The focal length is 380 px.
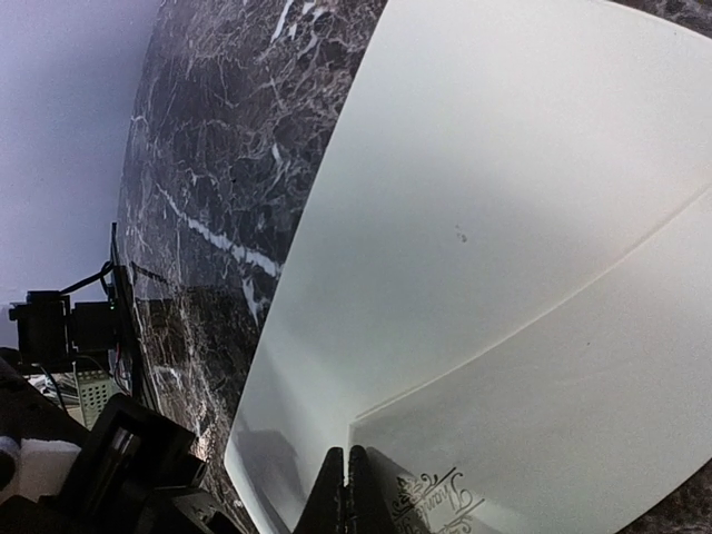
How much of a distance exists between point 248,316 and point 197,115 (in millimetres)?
133

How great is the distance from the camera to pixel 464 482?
0.071m

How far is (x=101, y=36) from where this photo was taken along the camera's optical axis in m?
0.380

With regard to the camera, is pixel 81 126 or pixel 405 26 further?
pixel 81 126

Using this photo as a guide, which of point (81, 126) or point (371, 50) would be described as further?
point (81, 126)

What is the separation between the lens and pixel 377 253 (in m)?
0.092

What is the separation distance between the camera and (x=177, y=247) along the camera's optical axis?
226mm

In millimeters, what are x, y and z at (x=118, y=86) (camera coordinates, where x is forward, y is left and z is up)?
(431, 321, 256)

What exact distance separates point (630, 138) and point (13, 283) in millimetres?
753

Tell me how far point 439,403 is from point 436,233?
0.120 ft

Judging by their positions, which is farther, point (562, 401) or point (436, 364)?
point (436, 364)

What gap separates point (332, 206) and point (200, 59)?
0.179 metres

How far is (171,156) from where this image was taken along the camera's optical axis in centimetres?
24.6

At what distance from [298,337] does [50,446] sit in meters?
0.090

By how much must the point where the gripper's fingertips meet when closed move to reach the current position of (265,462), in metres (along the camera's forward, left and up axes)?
(0.046, 0.033, -0.027)

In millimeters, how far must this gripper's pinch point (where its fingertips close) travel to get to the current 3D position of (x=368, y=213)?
66

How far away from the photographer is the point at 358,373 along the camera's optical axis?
97mm

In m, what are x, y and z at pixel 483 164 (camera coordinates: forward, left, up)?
(0.069, -0.027, 0.020)

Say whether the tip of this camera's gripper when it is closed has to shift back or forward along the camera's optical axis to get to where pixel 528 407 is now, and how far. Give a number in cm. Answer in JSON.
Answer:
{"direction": "back", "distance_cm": 3.2}

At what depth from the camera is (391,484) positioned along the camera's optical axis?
87 millimetres

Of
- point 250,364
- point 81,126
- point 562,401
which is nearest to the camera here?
point 562,401

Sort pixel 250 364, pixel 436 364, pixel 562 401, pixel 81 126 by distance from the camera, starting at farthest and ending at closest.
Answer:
1. pixel 81 126
2. pixel 250 364
3. pixel 436 364
4. pixel 562 401

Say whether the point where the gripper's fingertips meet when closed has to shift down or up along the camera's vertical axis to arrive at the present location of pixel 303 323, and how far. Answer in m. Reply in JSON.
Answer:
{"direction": "up", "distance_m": 0.035}

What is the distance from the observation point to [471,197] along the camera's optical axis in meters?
0.072

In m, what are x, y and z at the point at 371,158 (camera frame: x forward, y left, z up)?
(0.093, -0.006, 0.027)

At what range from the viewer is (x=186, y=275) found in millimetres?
210

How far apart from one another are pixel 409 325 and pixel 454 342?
12mm
